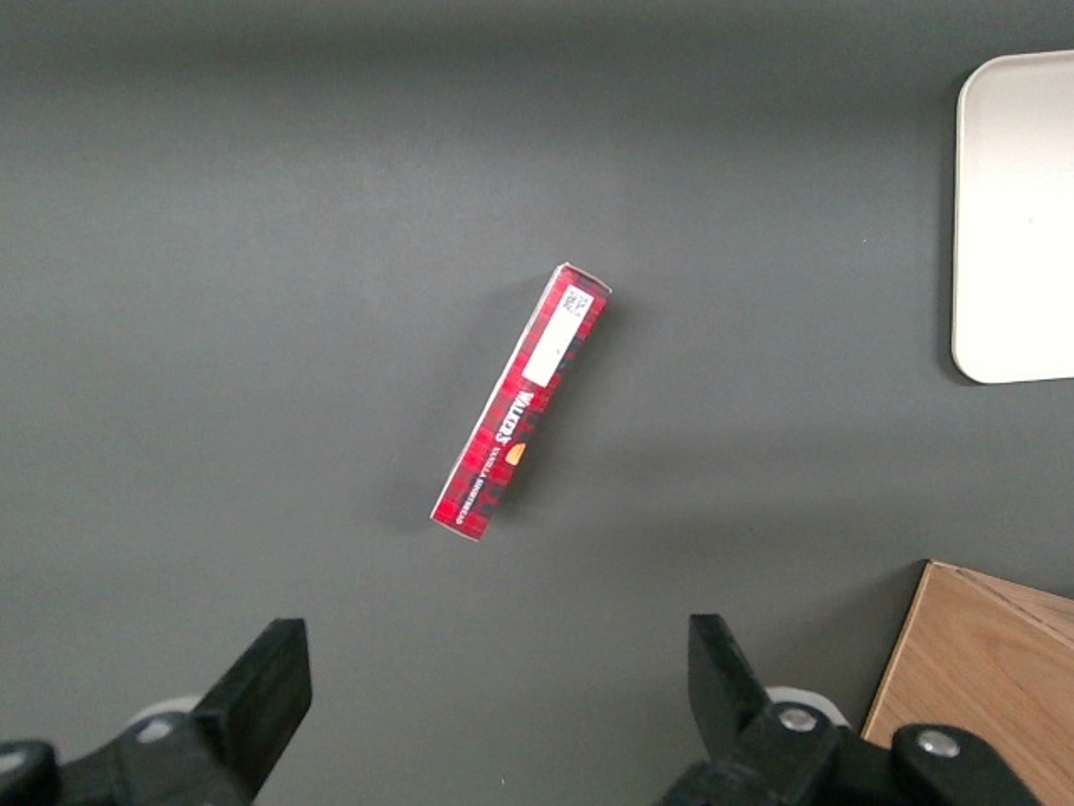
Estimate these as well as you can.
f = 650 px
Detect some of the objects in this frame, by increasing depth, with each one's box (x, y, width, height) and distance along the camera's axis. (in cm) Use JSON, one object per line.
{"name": "red plaid box", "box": [431, 264, 180, 277], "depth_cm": 46.1}
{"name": "wooden block", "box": [863, 563, 211, 243], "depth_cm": 49.3}

